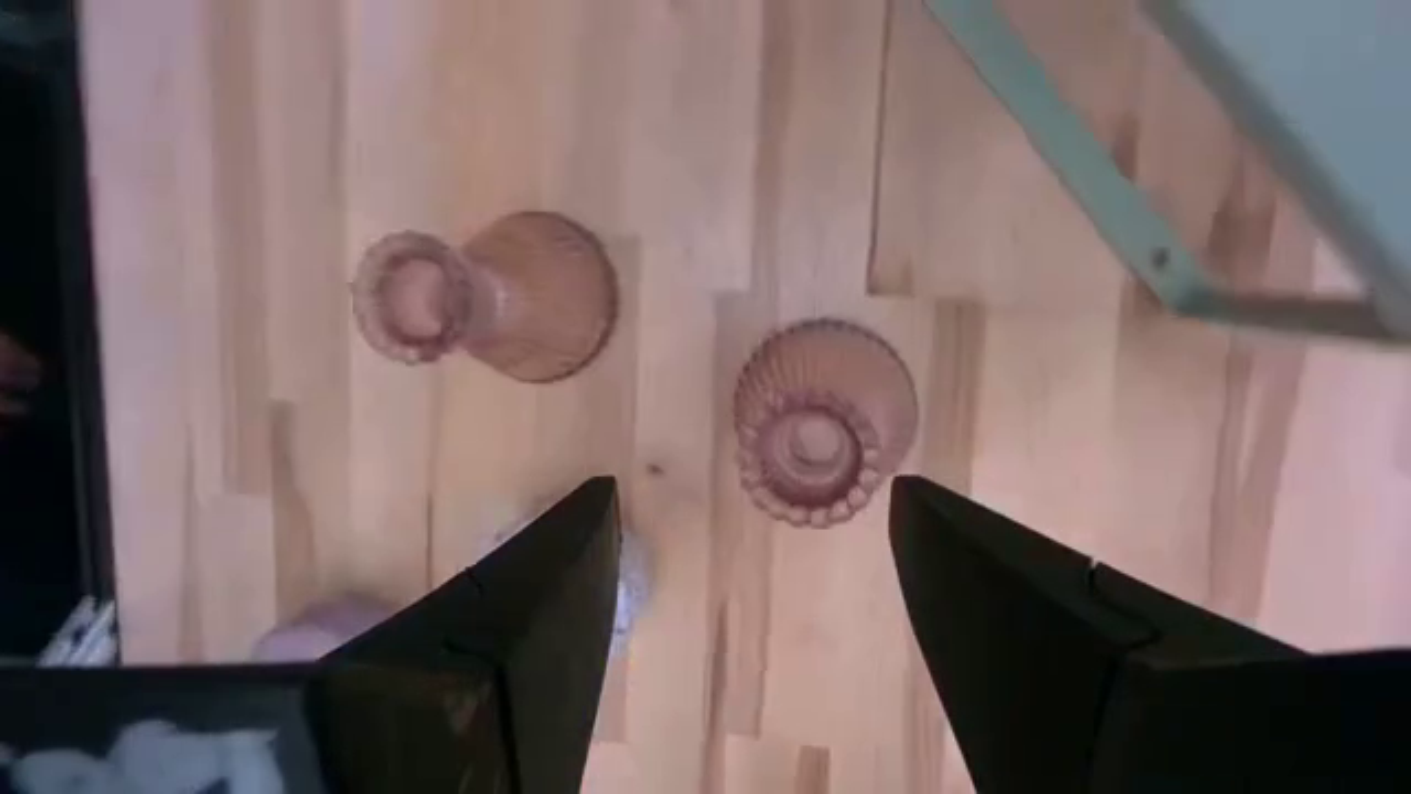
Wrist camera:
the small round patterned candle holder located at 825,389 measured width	0.069 m.
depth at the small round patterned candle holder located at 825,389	0.281 m.
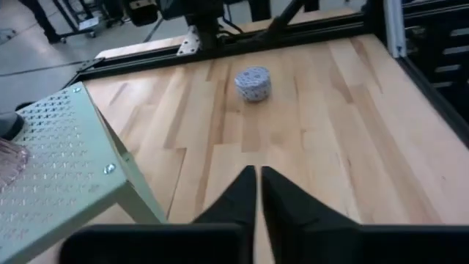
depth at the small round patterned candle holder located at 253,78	0.400 m.
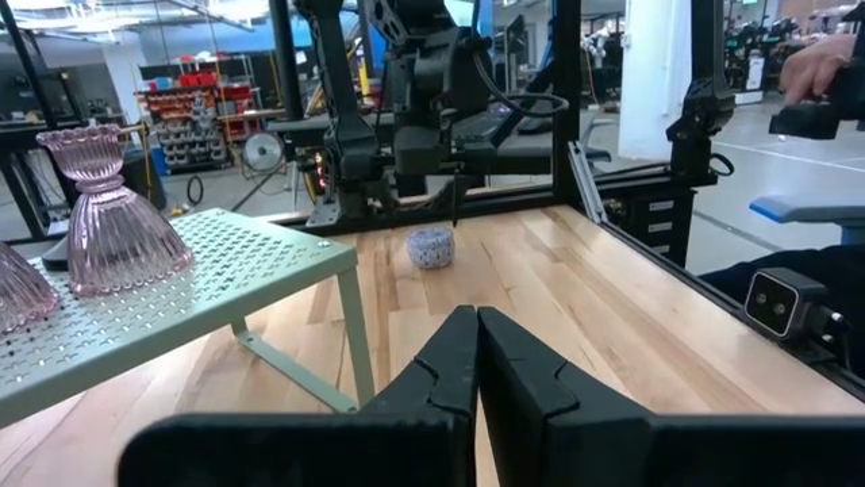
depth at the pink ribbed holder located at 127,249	0.258 m.
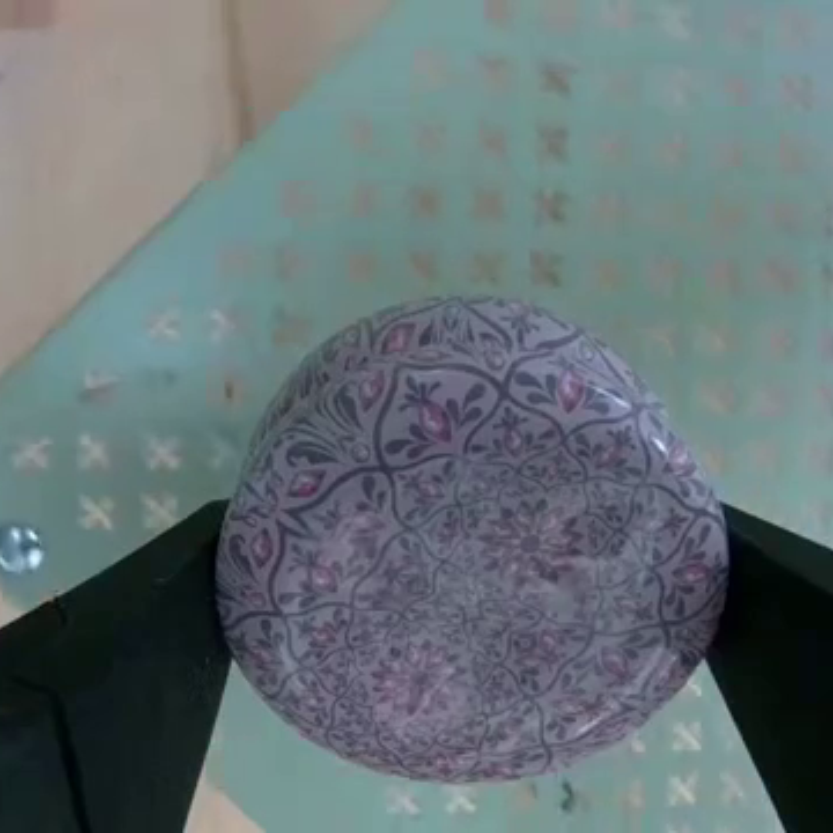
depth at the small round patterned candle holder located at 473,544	0.090 m.
